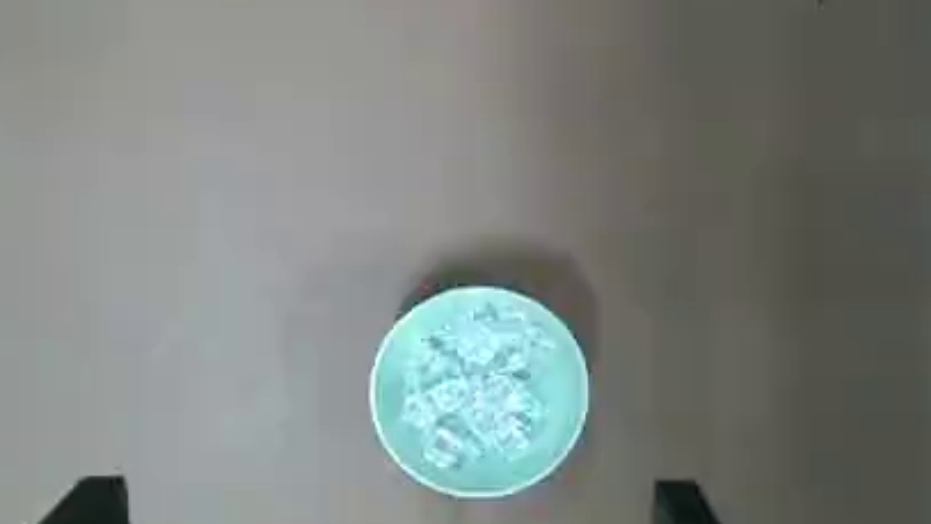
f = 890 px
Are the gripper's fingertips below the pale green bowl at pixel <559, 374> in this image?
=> Yes.
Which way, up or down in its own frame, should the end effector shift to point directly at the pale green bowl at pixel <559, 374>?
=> In the tool frame, pointing straight at the pale green bowl at pixel <559, 374> requires the gripper to move down.
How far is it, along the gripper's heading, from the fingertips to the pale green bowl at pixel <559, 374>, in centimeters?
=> The fingertips would draw level with the pale green bowl at pixel <559, 374> after a forward move of 41 centimeters.
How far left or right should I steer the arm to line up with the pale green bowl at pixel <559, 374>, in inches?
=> In the left-right direction, the pale green bowl at pixel <559, 374> is displaced from the claw by 3 inches right.
